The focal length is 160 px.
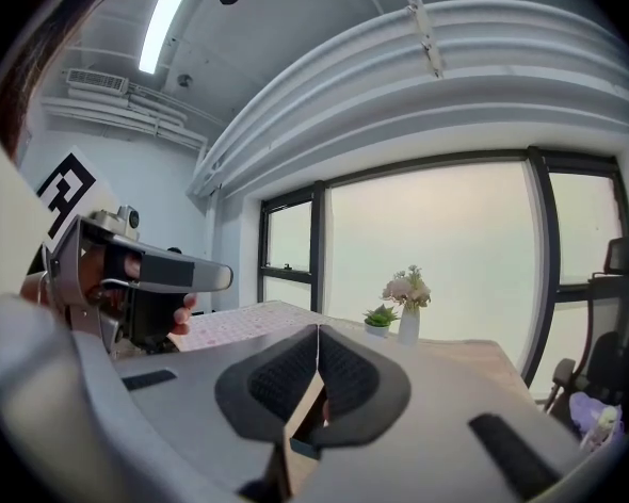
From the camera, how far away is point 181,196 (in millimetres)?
1944

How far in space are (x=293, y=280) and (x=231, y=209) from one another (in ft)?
4.47

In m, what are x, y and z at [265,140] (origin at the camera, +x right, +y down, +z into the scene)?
(-0.386, -0.871, 1.075)

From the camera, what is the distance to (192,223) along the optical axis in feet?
6.86

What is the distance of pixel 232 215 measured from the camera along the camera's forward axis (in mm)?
2021

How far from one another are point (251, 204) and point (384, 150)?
163.0 centimetres

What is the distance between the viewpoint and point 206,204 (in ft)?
7.35

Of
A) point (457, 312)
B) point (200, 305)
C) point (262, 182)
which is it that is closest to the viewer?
point (457, 312)

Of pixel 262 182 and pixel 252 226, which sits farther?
pixel 252 226

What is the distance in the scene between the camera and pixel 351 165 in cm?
111.2

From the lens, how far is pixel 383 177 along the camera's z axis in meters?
1.12

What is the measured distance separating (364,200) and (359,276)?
61.4 centimetres

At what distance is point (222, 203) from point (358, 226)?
2.18 m

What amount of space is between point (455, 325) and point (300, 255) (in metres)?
1.44

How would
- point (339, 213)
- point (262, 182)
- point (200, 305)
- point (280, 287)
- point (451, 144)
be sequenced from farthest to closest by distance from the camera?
point (200, 305) → point (280, 287) → point (262, 182) → point (339, 213) → point (451, 144)

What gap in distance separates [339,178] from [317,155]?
0.992 feet

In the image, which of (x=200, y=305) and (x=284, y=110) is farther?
(x=200, y=305)

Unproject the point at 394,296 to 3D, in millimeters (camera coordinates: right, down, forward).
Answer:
(297, 170, 547)

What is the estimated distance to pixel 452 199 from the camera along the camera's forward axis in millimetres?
815

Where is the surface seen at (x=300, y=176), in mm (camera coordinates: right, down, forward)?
(-128, -660, 1322)

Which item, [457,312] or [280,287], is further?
[280,287]

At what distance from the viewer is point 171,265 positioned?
0.09 meters

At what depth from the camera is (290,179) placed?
1.39 meters
